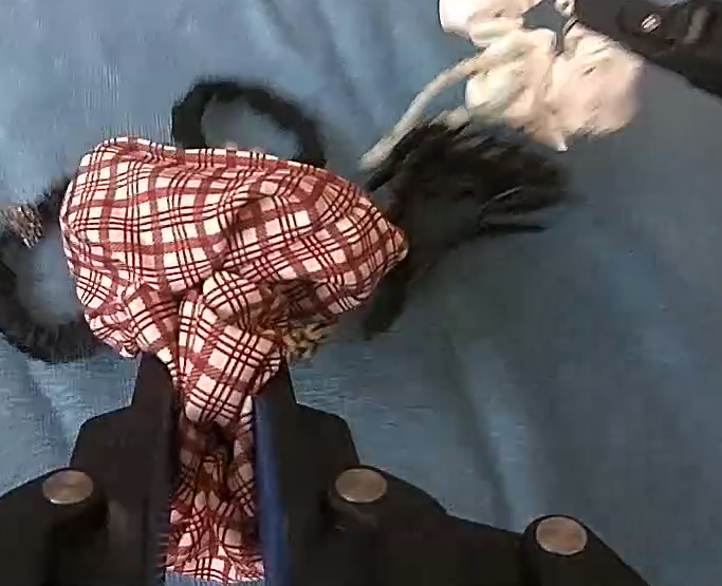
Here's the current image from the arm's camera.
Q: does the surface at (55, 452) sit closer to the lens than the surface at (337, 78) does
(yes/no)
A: Yes
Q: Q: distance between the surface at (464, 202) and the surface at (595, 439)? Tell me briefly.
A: The surface at (464, 202) and the surface at (595, 439) sit about 101 mm from each other.
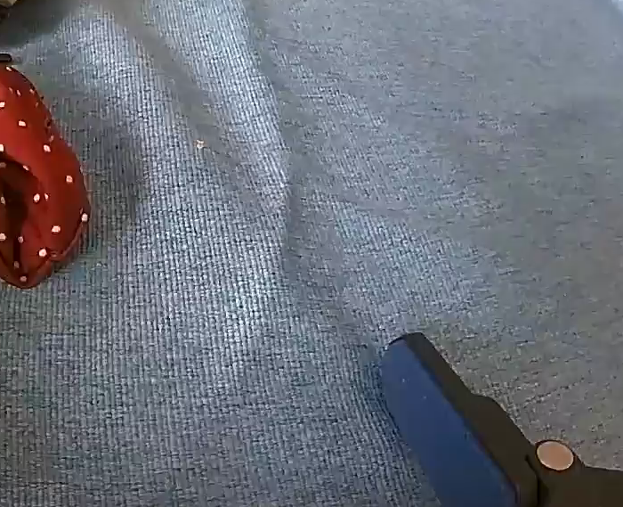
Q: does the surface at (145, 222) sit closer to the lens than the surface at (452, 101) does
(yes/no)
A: Yes
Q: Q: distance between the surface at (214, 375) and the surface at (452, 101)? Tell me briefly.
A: The surface at (214, 375) and the surface at (452, 101) sit about 129 mm from each other.
